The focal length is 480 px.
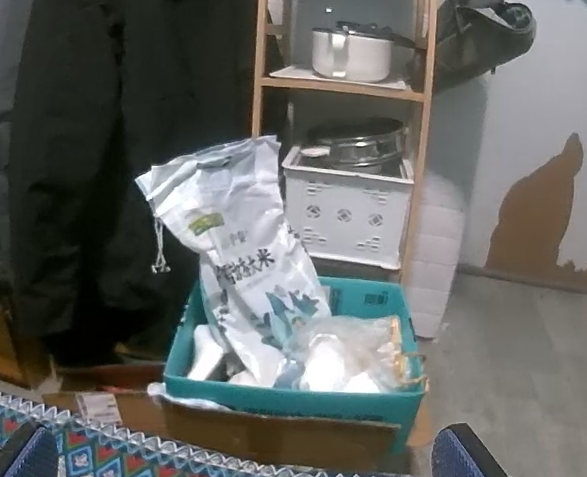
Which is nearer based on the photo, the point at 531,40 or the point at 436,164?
the point at 531,40

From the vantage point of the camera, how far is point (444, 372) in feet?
3.825

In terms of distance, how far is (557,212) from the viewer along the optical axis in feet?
5.015

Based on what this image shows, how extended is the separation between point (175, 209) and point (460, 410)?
32.24 inches

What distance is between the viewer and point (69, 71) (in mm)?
598

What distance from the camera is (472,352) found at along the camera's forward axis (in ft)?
4.080

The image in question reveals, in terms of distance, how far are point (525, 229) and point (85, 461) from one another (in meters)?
1.582

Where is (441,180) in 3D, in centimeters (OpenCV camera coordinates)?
(35.2, -14.2, 110.2)

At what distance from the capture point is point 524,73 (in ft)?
4.482

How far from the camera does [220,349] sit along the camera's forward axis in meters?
0.684

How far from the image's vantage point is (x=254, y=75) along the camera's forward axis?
2.559ft

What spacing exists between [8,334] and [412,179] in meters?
0.865

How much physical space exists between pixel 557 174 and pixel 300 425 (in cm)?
135.0

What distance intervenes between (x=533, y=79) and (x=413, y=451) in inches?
46.84

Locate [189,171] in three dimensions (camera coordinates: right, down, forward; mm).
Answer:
(-138, -92, 633)

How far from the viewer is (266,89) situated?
90.2cm

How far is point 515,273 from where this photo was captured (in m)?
1.647

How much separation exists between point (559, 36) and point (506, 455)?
1254 millimetres

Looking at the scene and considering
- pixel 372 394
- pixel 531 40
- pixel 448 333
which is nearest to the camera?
pixel 372 394

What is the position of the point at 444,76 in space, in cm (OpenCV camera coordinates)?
(28.1, -30.4, 82.9)

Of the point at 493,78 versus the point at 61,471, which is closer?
the point at 61,471

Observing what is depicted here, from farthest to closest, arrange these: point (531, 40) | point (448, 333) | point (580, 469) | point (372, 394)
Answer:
point (448, 333)
point (580, 469)
point (531, 40)
point (372, 394)

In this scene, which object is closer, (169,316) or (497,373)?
(169,316)
